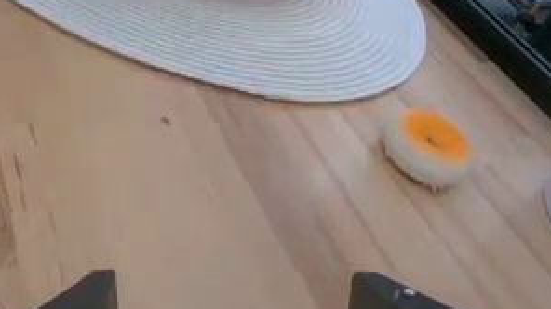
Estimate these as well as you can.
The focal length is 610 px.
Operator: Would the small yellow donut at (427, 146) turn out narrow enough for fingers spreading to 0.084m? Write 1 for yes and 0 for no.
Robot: 1
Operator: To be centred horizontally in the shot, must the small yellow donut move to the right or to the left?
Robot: Left.
